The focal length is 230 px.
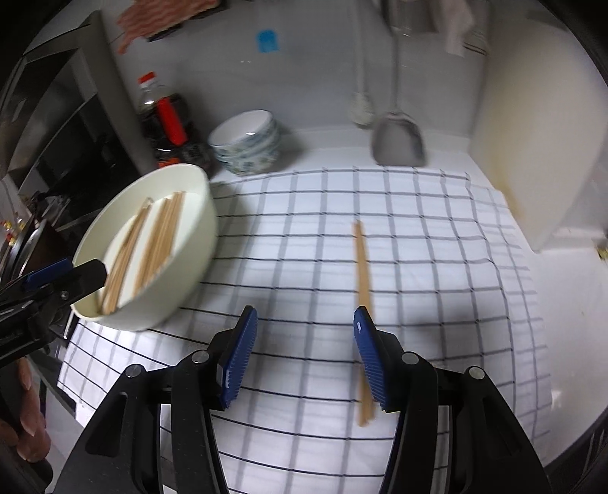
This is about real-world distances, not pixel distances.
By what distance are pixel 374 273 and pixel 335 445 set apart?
7.46 inches

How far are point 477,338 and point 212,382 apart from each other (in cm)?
25.5

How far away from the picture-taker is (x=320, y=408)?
186mm

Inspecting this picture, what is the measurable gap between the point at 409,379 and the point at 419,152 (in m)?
0.38

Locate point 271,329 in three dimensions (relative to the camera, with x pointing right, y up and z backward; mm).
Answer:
(-36, -75, -240)

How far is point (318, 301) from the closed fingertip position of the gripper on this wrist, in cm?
12.3

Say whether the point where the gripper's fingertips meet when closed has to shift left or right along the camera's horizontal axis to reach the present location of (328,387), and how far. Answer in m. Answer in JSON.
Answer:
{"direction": "right", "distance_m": 0.021}

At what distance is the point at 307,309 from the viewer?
247 mm

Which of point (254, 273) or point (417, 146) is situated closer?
point (254, 273)

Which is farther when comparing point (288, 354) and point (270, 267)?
point (270, 267)

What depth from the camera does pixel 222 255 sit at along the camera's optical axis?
0.31m

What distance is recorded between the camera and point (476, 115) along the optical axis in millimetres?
312

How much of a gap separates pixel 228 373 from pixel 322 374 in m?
0.16

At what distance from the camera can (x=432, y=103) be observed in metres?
0.33

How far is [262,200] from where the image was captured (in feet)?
1.14

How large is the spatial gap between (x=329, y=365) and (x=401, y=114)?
0.38 m

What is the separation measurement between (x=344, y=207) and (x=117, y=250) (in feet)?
1.31

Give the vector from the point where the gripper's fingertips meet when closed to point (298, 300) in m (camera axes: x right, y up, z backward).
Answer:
(-0.008, -0.009, -0.126)

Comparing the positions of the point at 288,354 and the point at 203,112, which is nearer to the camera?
the point at 288,354

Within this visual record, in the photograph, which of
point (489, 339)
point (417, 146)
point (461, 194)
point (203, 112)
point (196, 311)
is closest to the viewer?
point (489, 339)

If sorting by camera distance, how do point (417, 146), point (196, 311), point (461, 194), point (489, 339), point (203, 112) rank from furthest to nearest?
point (203, 112), point (417, 146), point (461, 194), point (196, 311), point (489, 339)

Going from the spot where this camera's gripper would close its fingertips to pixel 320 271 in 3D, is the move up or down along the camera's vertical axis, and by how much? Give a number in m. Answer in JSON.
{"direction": "up", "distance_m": 0.022}

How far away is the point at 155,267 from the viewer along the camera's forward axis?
28.1 centimetres

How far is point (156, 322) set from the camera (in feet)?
0.78

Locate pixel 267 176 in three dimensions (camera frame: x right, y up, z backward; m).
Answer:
(-0.063, 0.137, -0.367)

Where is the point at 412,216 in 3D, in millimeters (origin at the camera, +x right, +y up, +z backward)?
(149, 60, -300)

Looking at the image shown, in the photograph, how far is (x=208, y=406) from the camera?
0.203 ft
